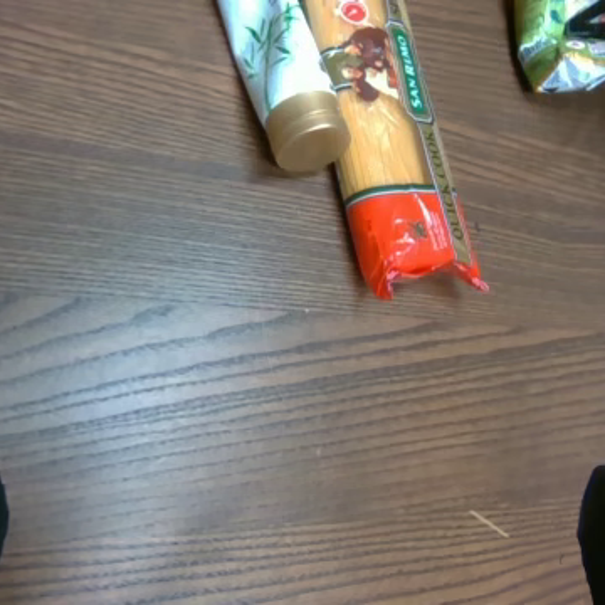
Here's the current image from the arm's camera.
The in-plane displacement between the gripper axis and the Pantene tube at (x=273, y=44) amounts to 0.3 inches left and 2.7 inches up.
